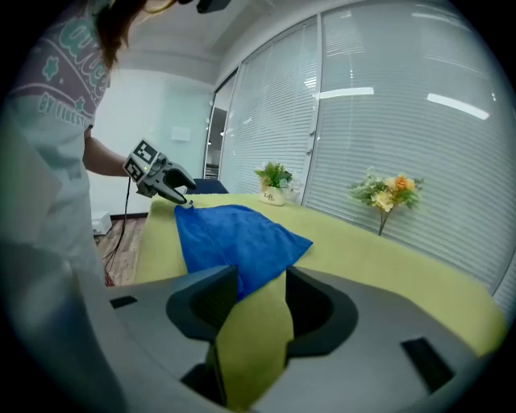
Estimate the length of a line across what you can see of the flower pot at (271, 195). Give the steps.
True span ≈ 10.7 cm
Edges: (260, 193), (284, 197)
Apparent span = √((284 − 260)² + (197 − 193)²) = 24 px
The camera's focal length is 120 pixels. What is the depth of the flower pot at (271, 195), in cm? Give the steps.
Distance = focal length × true span ÷ apparent span = 120 × 10.7 ÷ 24 = 53.5 cm
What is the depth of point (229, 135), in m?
1.191
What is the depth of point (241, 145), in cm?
102.6
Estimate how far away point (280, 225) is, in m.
0.305
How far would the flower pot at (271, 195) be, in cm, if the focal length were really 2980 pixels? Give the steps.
Distance = focal length × true span ÷ apparent span = 2980 × 10.7 ÷ 24 = 1328.6 cm
